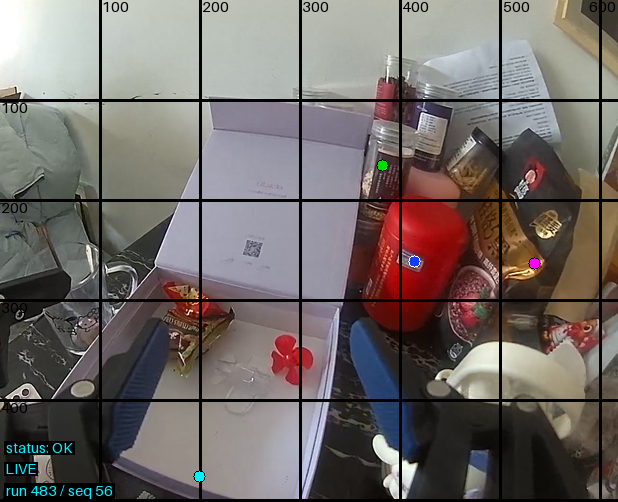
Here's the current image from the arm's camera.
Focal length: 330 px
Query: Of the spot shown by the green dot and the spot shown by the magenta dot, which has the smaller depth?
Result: The spot shown by the magenta dot is closest.
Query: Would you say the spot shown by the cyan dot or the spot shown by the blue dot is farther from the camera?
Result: the spot shown by the blue dot
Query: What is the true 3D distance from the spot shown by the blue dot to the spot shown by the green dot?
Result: approx 12.0 cm
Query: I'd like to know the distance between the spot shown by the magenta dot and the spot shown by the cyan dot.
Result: They're about 36.7 cm apart.
